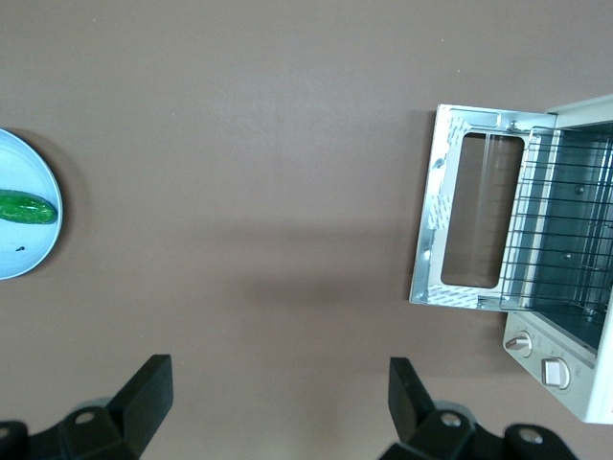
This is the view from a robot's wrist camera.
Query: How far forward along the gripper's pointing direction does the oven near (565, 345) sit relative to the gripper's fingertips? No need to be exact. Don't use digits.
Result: eleven inches
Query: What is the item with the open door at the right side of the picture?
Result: A toaster oven
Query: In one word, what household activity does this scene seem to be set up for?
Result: Cooking
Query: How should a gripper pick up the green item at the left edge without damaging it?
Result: Grip it gently around its middle so it isn't crushed.
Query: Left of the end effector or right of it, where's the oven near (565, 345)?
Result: right
